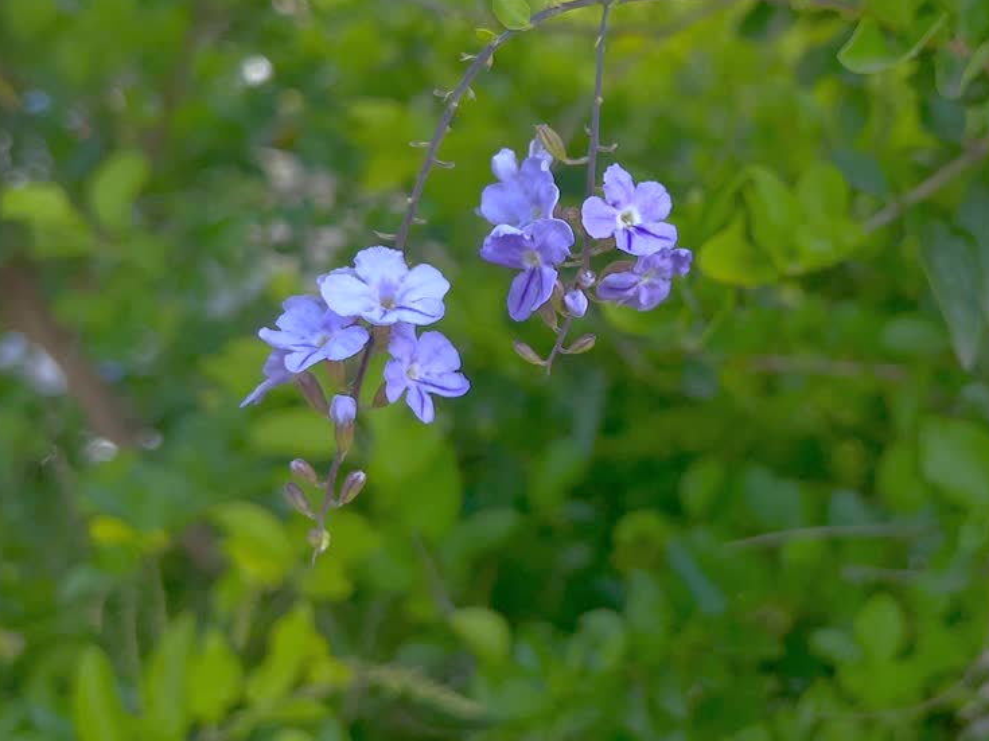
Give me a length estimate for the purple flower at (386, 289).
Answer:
1.5 cm
